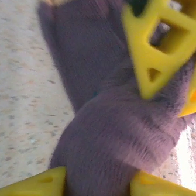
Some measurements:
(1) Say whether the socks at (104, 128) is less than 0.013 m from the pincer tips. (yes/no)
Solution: no
